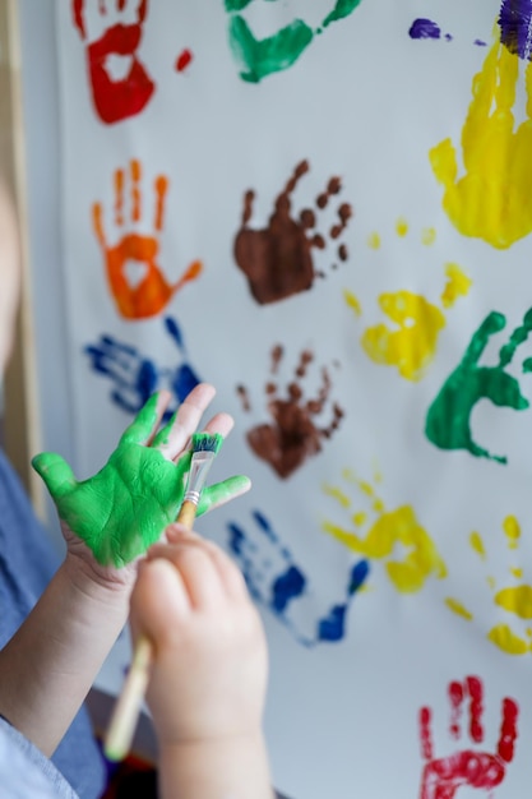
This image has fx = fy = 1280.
Am I right that the point at (218, 603) is closer to the camera than the point at (362, 285), or not? Reply YES or NO.
YES.

camera to the point at (236, 184) longer than camera to the paintbrush @ (144, 645)? Reply YES or NO.
YES.

Less than 100 cm from the camera: is that where the point at (459, 226) is? Reply YES or NO.
YES.

